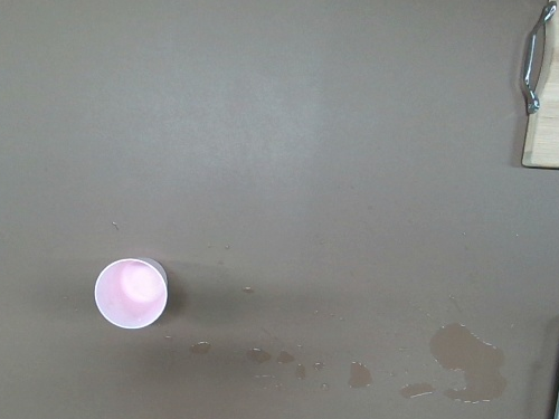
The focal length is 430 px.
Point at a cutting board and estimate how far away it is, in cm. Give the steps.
Position in the image: (549, 131)
Endpoints: (547, 24), (547, 167)
Size in the image = 167 - 24 = 143 px
Actual size ≈ 15.8 cm
Distance = focal length × actual size / size in the image = 430 × 15.8 / 143 = 47.5 cm
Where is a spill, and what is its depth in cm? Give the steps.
Position in the image: (457, 350)
Endpoints: (448, 369), (501, 352)
Size in the image = √((501 - 448)² + (369 - 352)²) = 56 px
Actual size ≈ 7.1 cm
Distance = focal length × actual size / size in the image = 430 × 7.1 / 56 = 54.5 cm
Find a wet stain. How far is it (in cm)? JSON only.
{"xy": [418, 389], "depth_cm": 56.1}
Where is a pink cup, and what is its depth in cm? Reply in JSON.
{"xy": [130, 288], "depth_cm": 52.7}
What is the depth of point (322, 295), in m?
0.540
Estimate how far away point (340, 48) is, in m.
0.491
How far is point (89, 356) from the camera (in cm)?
55.3
